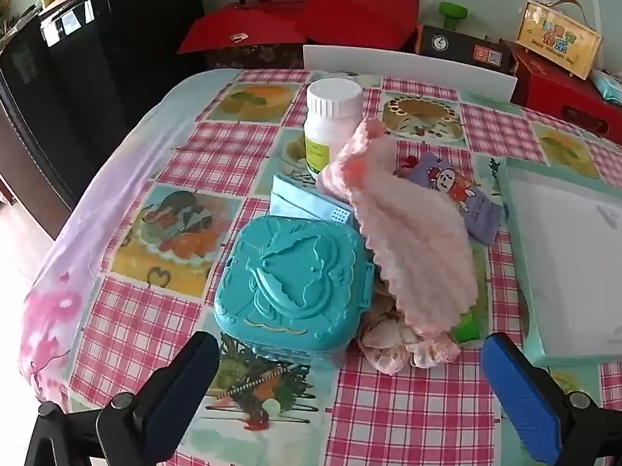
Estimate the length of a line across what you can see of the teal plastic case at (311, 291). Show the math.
Real size ≈ 8.5 cm
Opposite edges: (222, 277), (370, 301)
Size in pixels = √((370 − 222)² + (301 − 277)²) = 150 px
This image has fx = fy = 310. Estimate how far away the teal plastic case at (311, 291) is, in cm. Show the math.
Depth = focal length × real size ÷ size in pixels = 310 × 8.5 ÷ 150 = 17.6 cm
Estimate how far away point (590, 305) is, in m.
0.241
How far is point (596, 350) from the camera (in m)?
0.215
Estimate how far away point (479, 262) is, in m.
0.272
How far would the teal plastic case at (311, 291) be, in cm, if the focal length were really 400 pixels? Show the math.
Depth = focal length × real size ÷ size in pixels = 400 × 8.5 ÷ 150 = 22.7 cm
